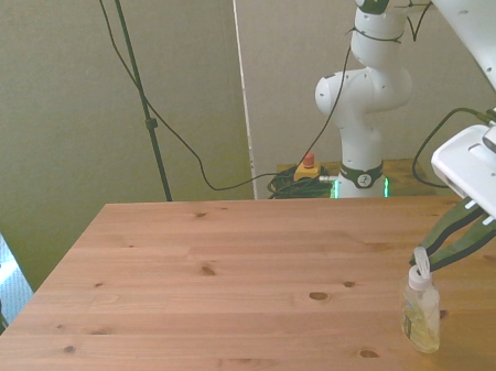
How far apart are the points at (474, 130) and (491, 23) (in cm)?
22.4
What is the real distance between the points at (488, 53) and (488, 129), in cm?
21.0
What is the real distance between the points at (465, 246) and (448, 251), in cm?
2.1
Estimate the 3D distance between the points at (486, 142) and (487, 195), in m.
0.07
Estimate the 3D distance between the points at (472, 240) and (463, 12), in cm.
36.3
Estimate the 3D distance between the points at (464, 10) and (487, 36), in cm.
5.4
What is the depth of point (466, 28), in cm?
64.3
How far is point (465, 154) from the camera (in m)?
0.52
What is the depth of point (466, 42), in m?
0.66
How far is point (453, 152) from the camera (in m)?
0.53
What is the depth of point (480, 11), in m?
0.62
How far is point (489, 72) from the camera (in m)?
0.65
